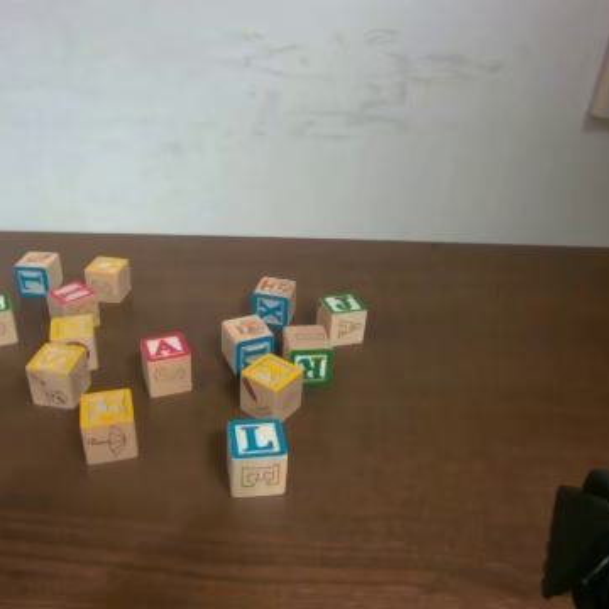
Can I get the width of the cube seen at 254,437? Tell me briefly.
The cube seen at 254,437 has a width of 3.1 cm.
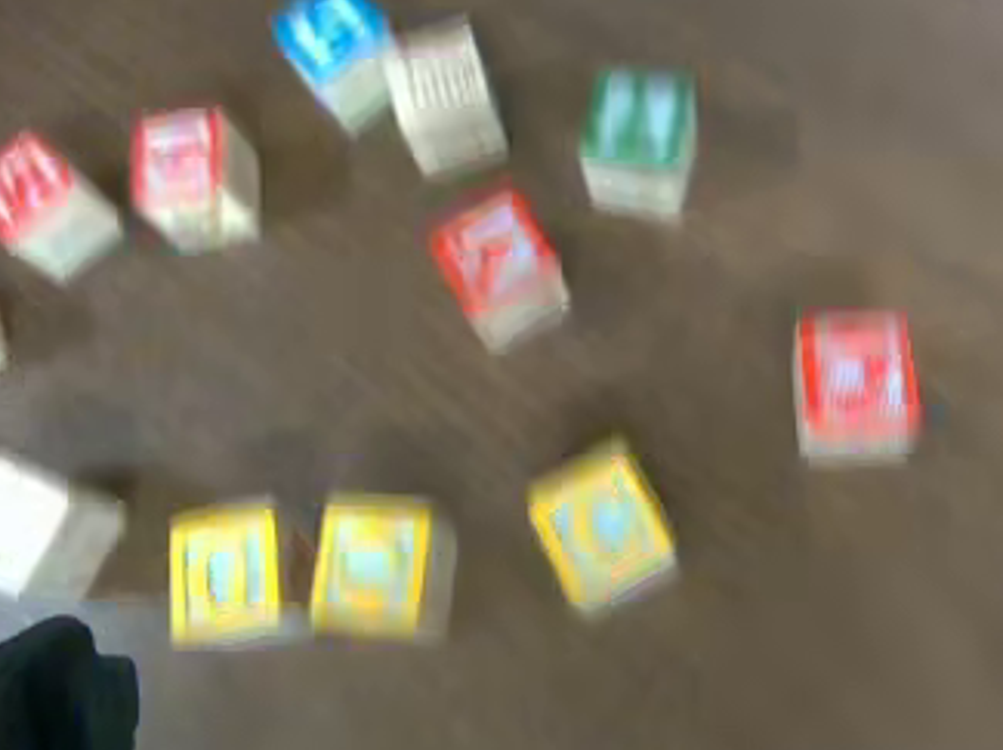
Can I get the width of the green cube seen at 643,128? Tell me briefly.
The green cube seen at 643,128 has a width of 3.3 cm.
